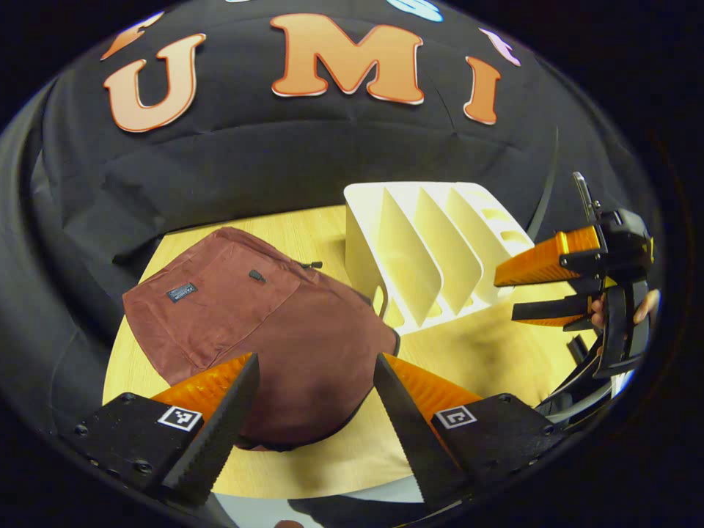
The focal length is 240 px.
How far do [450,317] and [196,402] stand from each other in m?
0.415

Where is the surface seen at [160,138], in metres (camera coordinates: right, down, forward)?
(-0.438, -0.359, 0.344)

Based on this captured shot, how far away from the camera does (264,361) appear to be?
0.274 metres

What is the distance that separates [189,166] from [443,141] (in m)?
0.714

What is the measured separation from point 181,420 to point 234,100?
23.06 inches

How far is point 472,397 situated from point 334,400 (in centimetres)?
21.7

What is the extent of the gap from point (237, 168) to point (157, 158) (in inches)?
9.05

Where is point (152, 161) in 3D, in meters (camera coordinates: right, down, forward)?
(-0.491, -0.312, 0.384)

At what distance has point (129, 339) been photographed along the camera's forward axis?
0.291 m

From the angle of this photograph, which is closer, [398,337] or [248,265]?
[398,337]

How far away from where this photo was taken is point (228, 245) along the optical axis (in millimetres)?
384

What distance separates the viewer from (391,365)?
13.1 centimetres

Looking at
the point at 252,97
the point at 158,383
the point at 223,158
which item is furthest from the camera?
the point at 223,158

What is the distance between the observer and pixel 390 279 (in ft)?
1.544

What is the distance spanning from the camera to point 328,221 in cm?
65.9

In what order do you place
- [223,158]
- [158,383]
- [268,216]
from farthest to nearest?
[268,216] > [223,158] > [158,383]

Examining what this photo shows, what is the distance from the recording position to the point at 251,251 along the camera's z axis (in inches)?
15.11

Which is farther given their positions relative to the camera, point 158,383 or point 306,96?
point 306,96

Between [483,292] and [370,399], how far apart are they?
32.5 centimetres

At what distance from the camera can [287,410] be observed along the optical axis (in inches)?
9.04

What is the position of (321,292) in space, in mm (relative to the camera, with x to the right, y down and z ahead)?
(-47, 52, 364)

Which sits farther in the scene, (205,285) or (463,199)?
(463,199)

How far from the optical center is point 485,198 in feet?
1.518
